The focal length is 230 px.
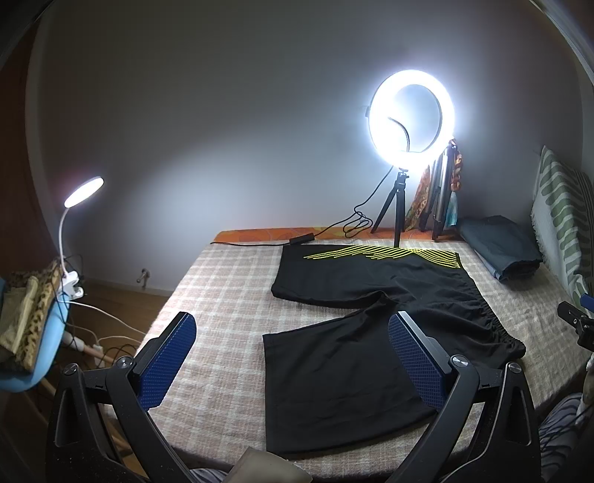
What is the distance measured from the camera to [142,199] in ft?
2.346

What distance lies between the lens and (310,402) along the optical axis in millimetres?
259

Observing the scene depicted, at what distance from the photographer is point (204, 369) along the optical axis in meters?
0.315

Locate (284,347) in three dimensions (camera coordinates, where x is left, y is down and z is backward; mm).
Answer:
(11, 161, -340)

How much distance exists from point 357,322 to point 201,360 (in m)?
0.278

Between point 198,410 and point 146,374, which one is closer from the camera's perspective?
point 146,374

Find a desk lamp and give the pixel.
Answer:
(80, 193)

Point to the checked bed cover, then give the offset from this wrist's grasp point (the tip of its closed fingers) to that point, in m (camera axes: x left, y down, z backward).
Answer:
[223,297], offset (0.148, 0.076, -0.338)

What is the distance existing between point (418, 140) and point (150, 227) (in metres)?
0.959

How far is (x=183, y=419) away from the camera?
0.234 meters

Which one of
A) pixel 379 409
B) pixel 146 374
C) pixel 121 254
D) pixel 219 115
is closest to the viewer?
pixel 146 374

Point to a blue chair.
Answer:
(52, 344)

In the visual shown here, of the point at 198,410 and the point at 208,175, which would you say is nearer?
the point at 198,410

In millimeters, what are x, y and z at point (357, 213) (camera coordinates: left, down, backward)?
(-199, -100, -665)

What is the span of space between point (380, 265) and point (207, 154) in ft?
1.894

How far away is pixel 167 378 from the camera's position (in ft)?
0.241

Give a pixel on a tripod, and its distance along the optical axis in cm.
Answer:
(401,201), 56.0 cm

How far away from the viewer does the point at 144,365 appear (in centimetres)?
6.3

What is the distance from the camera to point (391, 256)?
21.55 inches

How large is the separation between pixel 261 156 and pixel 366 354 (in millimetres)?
555

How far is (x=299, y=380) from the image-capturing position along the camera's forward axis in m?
0.290
